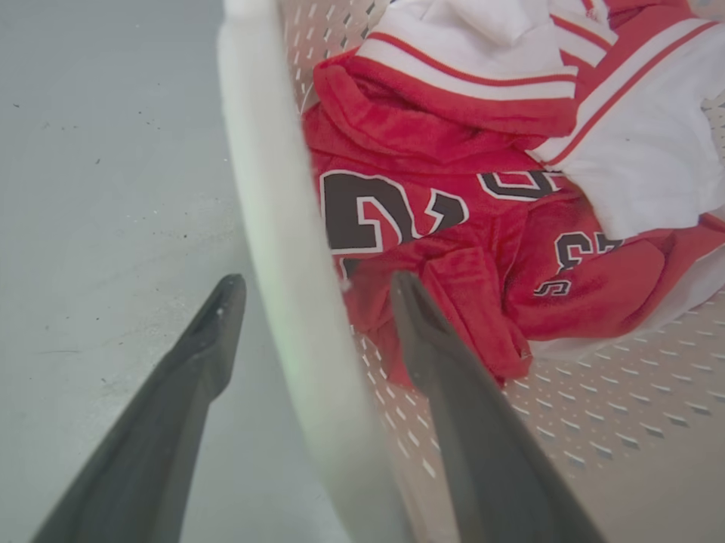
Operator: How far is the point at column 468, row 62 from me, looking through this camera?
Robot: The point at column 468, row 62 sits about 7.9 in away.
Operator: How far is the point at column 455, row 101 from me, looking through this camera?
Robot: The point at column 455, row 101 sits about 8.0 in away.
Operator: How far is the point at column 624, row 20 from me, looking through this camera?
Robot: The point at column 624, row 20 sits about 8.1 in away.
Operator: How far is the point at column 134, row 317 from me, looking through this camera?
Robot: The point at column 134, row 317 sits about 9.2 in away.
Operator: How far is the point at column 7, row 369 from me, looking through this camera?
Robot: The point at column 7, row 369 sits about 8.5 in away.
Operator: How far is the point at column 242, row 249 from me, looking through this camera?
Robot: The point at column 242, row 249 sits about 9.4 in away.
